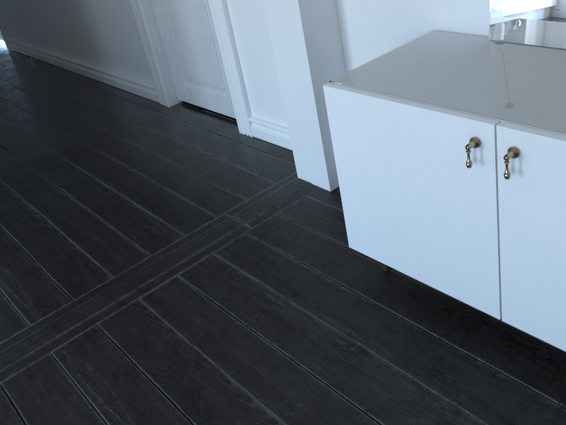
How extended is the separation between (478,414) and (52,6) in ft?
15.2

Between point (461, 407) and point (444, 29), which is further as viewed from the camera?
point (444, 29)

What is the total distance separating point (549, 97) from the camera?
25.3 ft

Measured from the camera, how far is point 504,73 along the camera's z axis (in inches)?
292

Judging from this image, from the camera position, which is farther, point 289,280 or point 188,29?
point 188,29

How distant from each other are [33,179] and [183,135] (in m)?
0.86

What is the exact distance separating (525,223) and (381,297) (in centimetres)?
71

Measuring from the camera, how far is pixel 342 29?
98.2 inches

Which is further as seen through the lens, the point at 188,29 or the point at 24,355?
the point at 188,29

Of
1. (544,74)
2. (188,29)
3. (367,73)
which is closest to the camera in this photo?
(188,29)

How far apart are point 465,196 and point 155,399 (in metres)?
1.10

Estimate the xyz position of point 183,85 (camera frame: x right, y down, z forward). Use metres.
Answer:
(-0.64, -0.82, 3.94)

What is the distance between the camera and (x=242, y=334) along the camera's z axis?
209cm

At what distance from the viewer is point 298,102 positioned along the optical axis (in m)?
2.63

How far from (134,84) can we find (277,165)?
1.81m

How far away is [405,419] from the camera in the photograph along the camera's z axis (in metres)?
1.70

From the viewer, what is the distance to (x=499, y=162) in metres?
1.48

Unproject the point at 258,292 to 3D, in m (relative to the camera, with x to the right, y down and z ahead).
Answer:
(-0.09, 0.28, 2.26)

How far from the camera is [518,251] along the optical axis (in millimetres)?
1580

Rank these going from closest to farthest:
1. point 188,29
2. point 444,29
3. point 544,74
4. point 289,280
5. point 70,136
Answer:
point 444,29, point 289,280, point 188,29, point 70,136, point 544,74

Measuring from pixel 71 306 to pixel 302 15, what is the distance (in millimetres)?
1421

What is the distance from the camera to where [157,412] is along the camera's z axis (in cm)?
188

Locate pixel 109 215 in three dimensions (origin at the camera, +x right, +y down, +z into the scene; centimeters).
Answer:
(-82, 1, 295)
